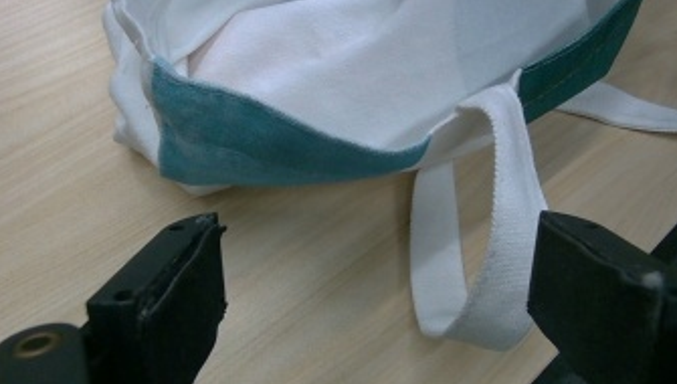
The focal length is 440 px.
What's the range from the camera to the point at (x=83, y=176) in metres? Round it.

About 0.21 m

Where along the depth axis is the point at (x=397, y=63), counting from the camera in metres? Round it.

About 0.19 m

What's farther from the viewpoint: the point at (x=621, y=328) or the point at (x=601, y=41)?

The point at (x=601, y=41)

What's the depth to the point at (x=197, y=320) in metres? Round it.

About 0.08 m

